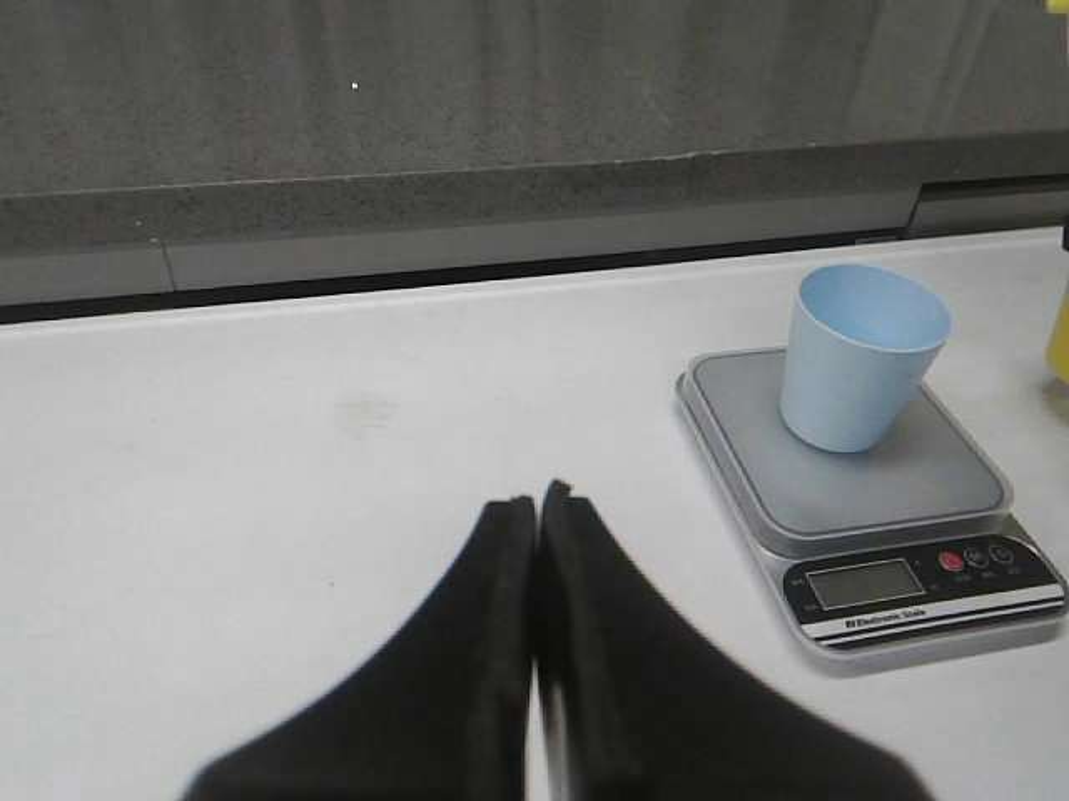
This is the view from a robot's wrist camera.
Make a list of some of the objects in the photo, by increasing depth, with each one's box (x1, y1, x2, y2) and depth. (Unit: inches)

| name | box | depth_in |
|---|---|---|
| gray electronic scale | [678, 349, 1066, 669] | 16.6 |
| light blue cup | [780, 264, 950, 452] | 18.1 |

